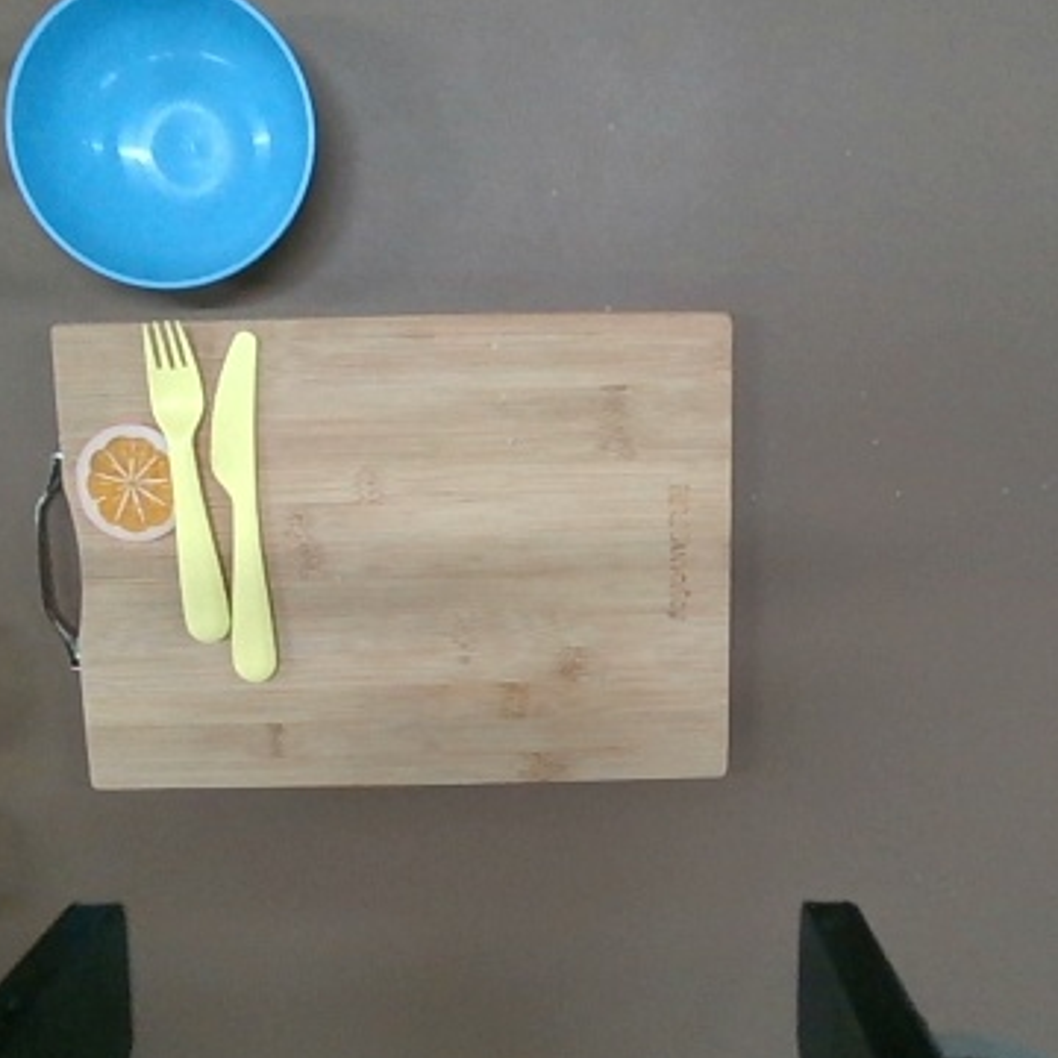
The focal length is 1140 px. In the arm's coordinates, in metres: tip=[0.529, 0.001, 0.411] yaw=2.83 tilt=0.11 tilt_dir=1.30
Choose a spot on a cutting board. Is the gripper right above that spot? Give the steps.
Cutting board: at (501, 486)
Going straight down, the gripper lands at: (514, 466)
Gap right in the image ≈ -0.006 m
Gap up in the image ≈ -0.009 m
Image right, in the arm's axes = (cos(yaw), sin(yaw)) = (cos(2.83), sin(2.83)) = (-0.952, 0.307)
Image up, in the arm's axes = (-sin(yaw), cos(yaw)) = (-0.307, -0.952)
Move = gap right * image right + gap up * image up = -0.006 * (-0.952, 0.307) + (-0.009) * (-0.307, -0.952) = (0.008, 0.007) m
Target = tip + move = (0.529, 0.001) + (0.008, 0.007) = (0.537, 0.008) m
Length of the move = sqrt(0.008^2 + 0.007^2) = 0.011 m
Lined up (within 0.02 m)? 0.011 < 0.02, so yes
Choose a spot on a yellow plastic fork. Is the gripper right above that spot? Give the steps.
Yellow plastic fork: at (171, 374)
Going straight down, the gripper lands at: (514, 466)
Gap right in the image ≈ -0.162 m
Gap up in the image ≈ 0.050 m
Image right, in the arm's axes = (cos(yaw), sin(yaw)) = (cos(2.83), sin(2.83)) = (-0.952, 0.307)
Image up, in the arm's axes = (-sin(yaw), cos(yaw)) = (-0.307, -0.952)
Move = gap right * image right + gap up * image up = -0.162 * (-0.952, 0.307) + 0.050 * (-0.307, -0.952) = (0.139, -0.097) m
Target = tip + move = (0.529, 0.001) + (0.139, -0.097) = (0.668, -0.096) m
Length of the move = sqrt(0.139^2 + (-0.097)^2) = 0.169 m
Lined up (within 0.02 m)? 0.169 >= 0.02, so no
